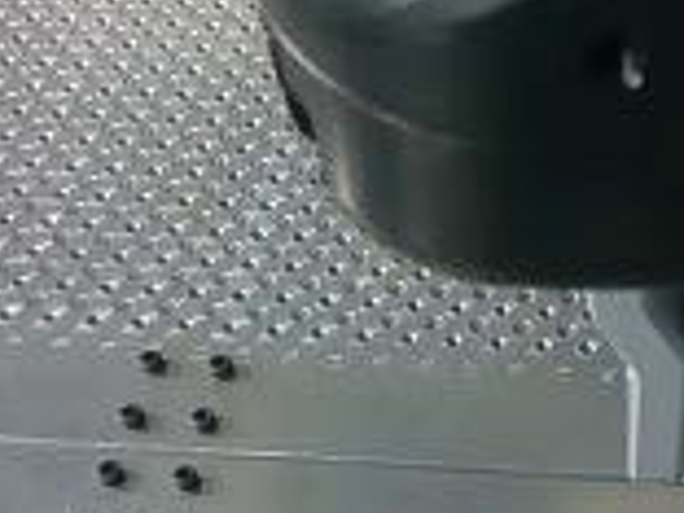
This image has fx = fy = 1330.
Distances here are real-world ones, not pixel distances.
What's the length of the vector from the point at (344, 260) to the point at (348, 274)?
0.009 metres.
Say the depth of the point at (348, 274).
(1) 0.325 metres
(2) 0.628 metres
2
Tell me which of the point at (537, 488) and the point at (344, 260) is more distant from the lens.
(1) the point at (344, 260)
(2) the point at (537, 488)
1
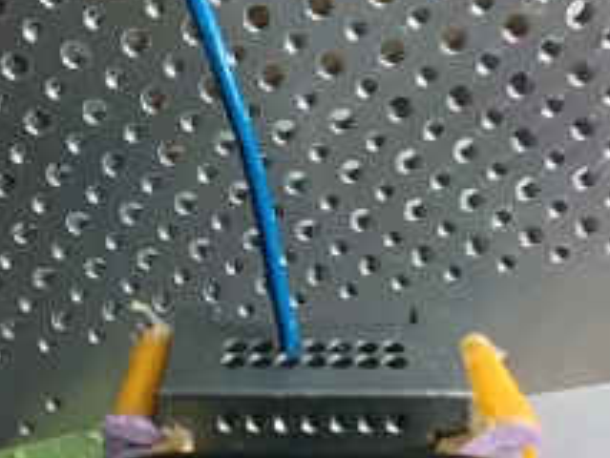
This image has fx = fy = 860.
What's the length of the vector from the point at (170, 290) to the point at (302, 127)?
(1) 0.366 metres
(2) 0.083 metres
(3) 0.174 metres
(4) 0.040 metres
2
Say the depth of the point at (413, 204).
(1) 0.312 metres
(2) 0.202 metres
1
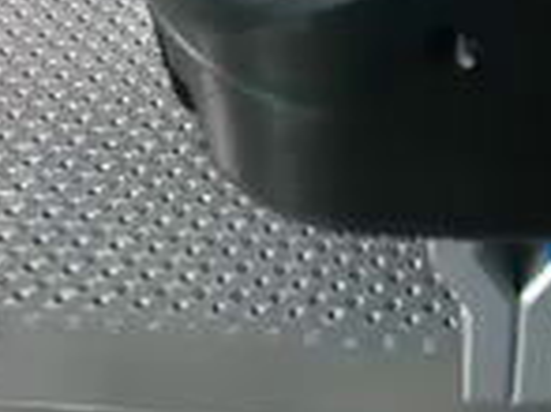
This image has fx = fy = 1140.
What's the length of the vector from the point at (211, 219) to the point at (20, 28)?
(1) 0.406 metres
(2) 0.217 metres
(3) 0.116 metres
2
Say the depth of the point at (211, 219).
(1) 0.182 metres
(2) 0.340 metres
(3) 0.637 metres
3
